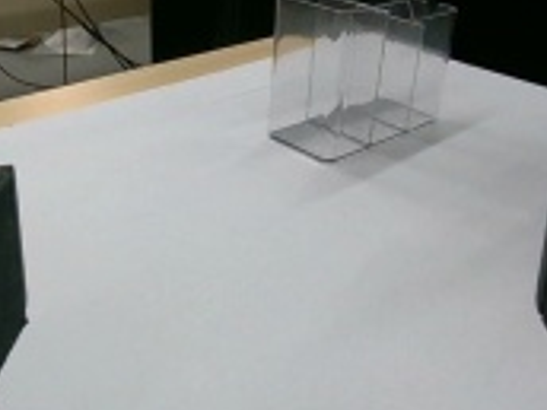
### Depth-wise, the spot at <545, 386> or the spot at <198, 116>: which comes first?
The spot at <545, 386>

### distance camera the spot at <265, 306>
32.7 centimeters

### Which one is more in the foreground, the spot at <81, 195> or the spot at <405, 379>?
The spot at <405, 379>

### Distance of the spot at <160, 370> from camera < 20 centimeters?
Nope

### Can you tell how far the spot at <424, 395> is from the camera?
28.7 centimeters

